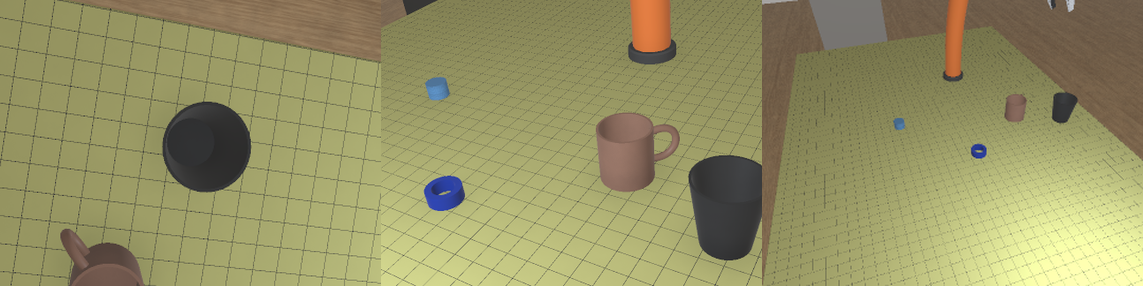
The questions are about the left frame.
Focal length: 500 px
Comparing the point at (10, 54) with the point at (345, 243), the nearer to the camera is the point at (10, 54).
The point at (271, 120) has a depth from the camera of 21.7 inches.
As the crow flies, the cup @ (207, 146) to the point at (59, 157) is 6.1 inches.
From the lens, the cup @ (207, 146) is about 21.1 inches away.
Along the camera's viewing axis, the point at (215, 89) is 21.2 inches out.
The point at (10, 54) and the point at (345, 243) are 16.5 inches apart.
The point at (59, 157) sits 20.2 inches from the camera.
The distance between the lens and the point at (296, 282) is 22.3 inches.
